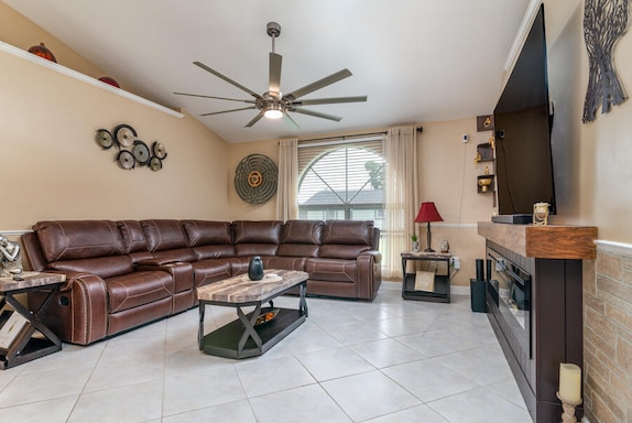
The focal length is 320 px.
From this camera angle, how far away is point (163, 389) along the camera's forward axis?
6.33 feet

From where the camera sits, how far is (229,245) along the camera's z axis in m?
5.03

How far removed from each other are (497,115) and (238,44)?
2.67m

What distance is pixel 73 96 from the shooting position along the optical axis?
3.41m

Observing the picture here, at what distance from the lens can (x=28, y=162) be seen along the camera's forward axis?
3.01 meters

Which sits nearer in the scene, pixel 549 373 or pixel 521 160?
pixel 549 373

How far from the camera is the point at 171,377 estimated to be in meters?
2.08

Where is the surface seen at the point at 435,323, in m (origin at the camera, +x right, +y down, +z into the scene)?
(1.19, 1.12, 3.16)

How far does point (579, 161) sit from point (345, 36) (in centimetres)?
240

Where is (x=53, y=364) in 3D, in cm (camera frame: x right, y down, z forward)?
(-193, 112, 228)

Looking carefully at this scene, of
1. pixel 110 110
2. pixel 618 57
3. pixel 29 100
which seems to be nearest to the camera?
pixel 618 57

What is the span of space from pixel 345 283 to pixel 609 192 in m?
3.01

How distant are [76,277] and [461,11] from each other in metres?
4.00

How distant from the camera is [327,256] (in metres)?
4.49

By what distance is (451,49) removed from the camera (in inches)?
128

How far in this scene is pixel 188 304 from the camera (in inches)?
141

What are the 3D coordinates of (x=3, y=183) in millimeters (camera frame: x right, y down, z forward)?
(-2815, -252, 2818)

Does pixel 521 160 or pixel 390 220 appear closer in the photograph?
pixel 521 160

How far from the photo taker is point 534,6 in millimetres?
2485

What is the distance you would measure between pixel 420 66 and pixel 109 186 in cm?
390

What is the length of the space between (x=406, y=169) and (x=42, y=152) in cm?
433

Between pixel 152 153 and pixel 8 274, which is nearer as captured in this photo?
pixel 8 274

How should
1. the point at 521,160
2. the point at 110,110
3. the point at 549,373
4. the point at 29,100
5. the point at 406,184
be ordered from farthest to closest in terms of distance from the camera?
the point at 406,184
the point at 110,110
the point at 29,100
the point at 521,160
the point at 549,373
